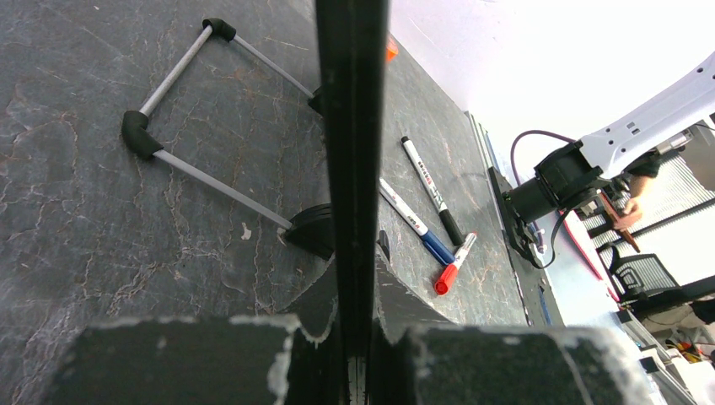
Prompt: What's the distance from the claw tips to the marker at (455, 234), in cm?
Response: 26.6

